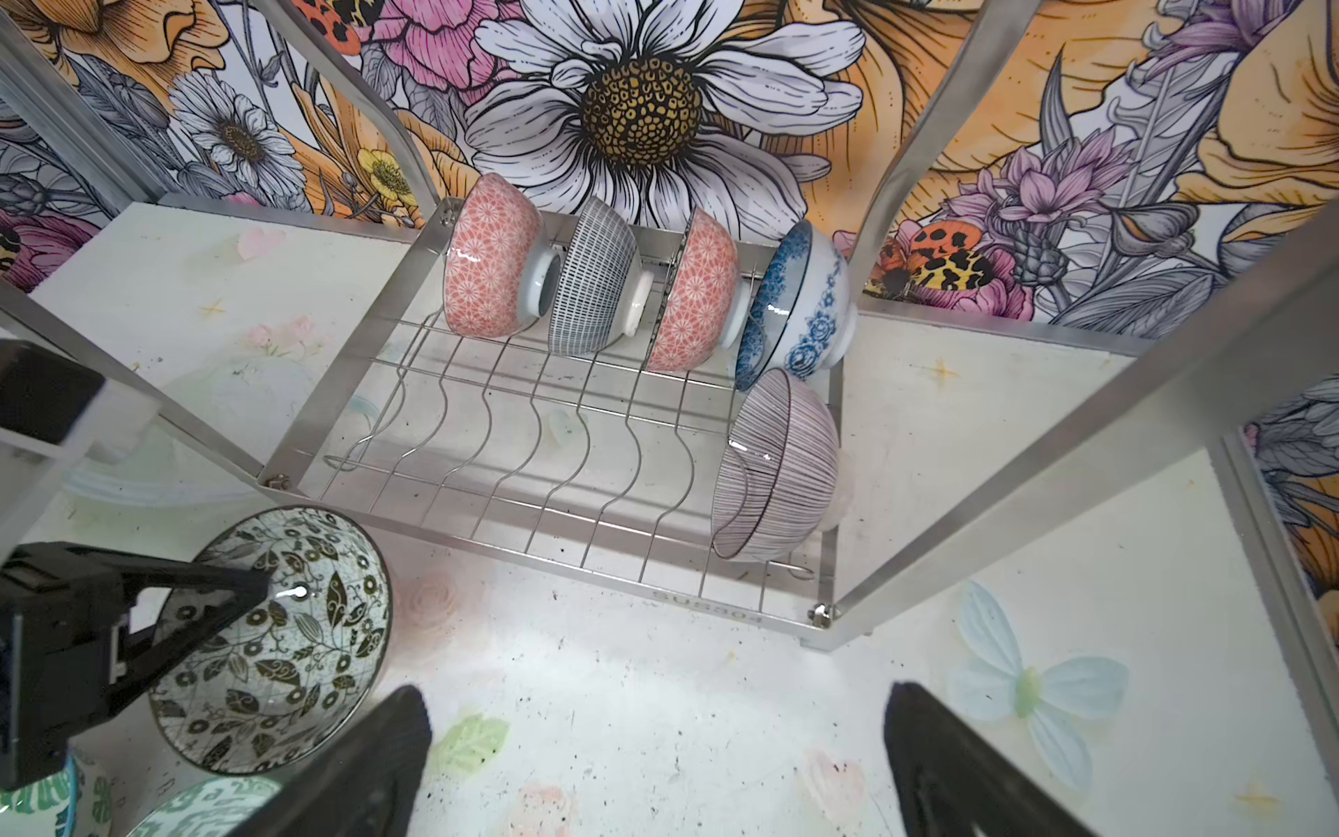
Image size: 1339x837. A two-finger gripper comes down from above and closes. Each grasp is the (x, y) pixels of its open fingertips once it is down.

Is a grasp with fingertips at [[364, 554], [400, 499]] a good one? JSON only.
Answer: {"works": false, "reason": "slips"}

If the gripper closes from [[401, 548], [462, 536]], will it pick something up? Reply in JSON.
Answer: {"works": false, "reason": "finger_hits_object"}

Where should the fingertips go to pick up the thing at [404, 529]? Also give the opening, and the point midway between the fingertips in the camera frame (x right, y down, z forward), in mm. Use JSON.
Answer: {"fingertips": [[426, 564], [447, 525]], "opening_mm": 29, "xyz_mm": [-160, 69, 341]}

